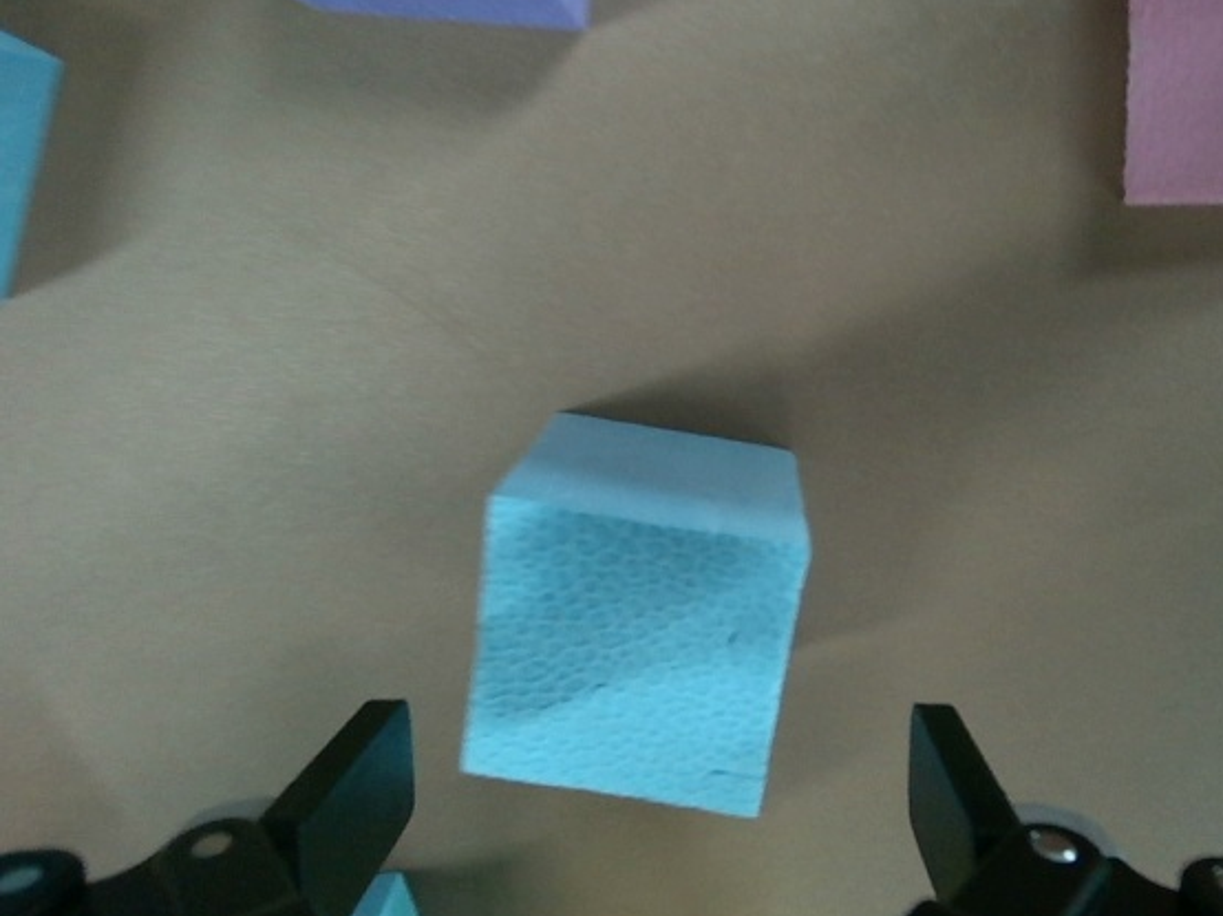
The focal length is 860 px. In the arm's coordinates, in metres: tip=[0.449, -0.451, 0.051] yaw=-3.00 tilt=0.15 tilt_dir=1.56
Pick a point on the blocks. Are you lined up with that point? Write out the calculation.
Blocks: at (639, 630)
Where the gripper would land: (659, 752)
Error right in the picture ≈ -0.003 m
Error up in the picture ≈ 0.026 m
Picture right, in the arm's axes = (cos(yaw), sin(yaw)) = (cos(-3.00), sin(-3.00)) = (-0.990, -0.141)
Picture up, in the arm's axes = (-sin(yaw), cos(yaw)) = (0.141, -0.990)
Move = error right × picture right + error up × picture up = -0.003 × (-0.990, -0.141) + 0.026 × (0.141, -0.990) = (0.007, -0.025) m
Goal = tip + move = (0.449, -0.451) + (0.007, -0.025) = (0.456, -0.476) m
Length of the move = √(0.007² + (-0.025)²) = 0.026 m
Lined up (within 0.02 m)? 0.026 ≥ 0.02, so no
